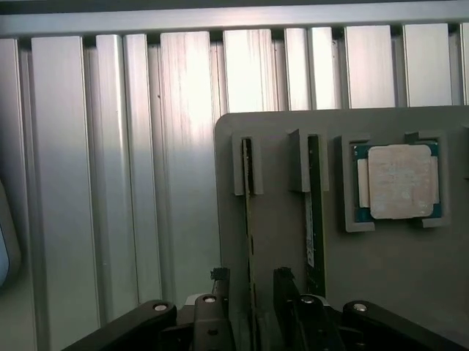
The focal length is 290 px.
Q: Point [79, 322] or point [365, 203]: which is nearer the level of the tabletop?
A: Point [79, 322] is lower.
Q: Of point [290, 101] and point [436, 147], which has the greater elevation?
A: It's point [436, 147].
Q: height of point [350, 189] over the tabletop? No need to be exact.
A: Its height is 2 cm.
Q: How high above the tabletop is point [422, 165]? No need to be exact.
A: It's 2 cm up.
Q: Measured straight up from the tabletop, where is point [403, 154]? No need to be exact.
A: It's 2 cm up.
